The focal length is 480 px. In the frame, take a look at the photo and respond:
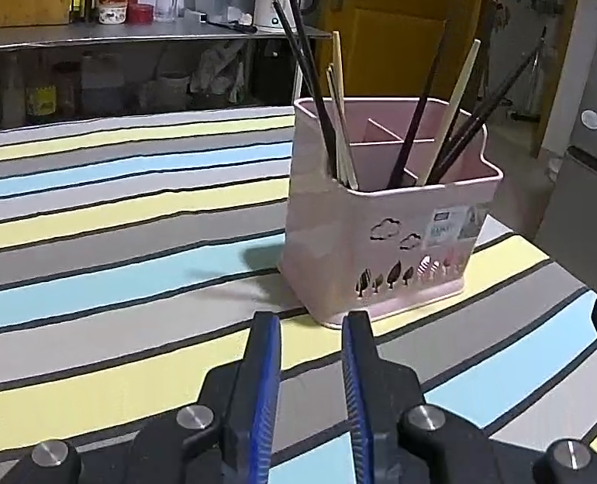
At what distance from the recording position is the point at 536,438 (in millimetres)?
263

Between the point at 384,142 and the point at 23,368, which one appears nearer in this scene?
the point at 23,368

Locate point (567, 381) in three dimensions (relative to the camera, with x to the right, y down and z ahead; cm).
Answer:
(20.0, 10.9, 30.8)

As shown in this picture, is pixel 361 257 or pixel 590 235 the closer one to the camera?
pixel 361 257

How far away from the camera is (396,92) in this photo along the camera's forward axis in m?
1.934

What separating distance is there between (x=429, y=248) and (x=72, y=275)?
27.9cm

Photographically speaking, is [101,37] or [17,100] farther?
[17,100]

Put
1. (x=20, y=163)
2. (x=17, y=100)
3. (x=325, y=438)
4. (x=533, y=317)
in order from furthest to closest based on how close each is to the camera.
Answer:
(x=17, y=100) > (x=20, y=163) > (x=533, y=317) > (x=325, y=438)

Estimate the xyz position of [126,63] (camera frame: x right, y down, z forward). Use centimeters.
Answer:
(-62.2, -62.9, 154.3)

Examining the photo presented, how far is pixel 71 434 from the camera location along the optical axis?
234 mm

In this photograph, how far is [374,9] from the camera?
1.637 metres

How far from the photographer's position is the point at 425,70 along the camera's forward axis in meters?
1.958

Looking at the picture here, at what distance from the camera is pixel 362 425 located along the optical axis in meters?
0.082

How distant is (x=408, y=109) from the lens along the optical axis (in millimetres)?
383

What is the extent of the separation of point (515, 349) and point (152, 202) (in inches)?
14.04

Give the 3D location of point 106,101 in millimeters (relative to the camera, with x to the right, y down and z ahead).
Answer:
(-680, -480, 1528)

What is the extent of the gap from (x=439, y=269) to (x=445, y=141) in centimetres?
10.6

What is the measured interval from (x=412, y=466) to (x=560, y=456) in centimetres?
2.5

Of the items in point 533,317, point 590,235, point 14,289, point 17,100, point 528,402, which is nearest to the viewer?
point 528,402

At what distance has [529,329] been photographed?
0.358 metres

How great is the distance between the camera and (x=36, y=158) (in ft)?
1.698

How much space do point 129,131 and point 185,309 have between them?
37.9 cm

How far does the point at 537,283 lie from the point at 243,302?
0.276m
